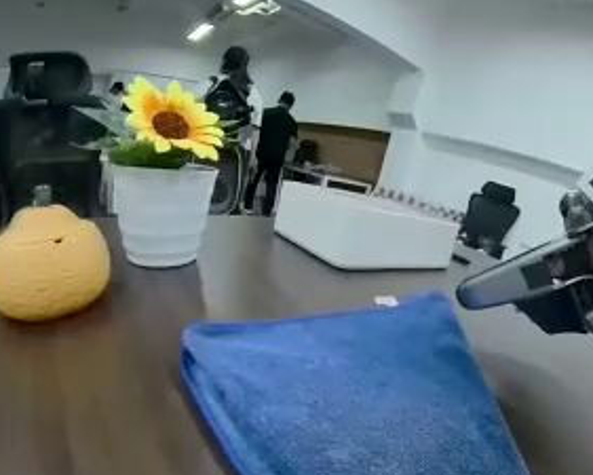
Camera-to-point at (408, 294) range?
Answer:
About 37.7 centimeters.
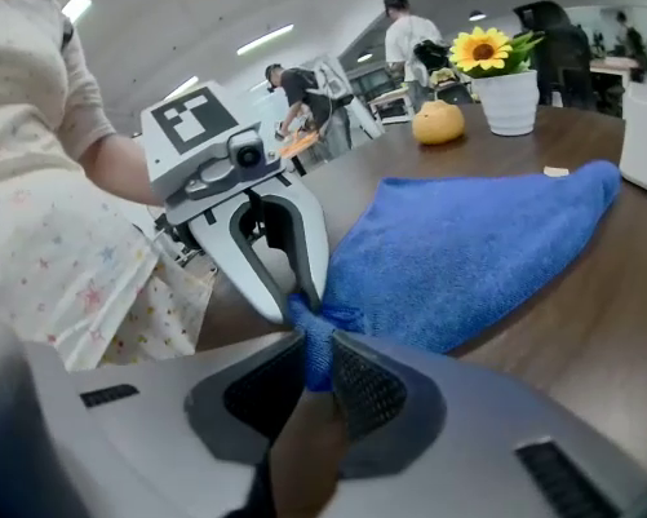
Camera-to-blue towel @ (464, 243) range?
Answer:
About 13.2 centimeters.
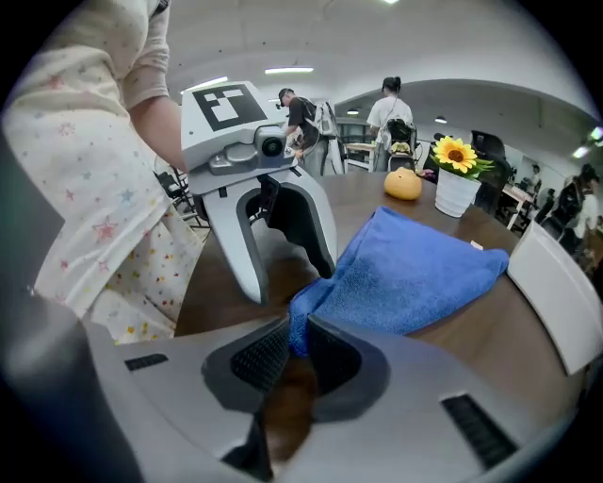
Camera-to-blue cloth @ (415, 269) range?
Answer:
About 14.8 centimeters.
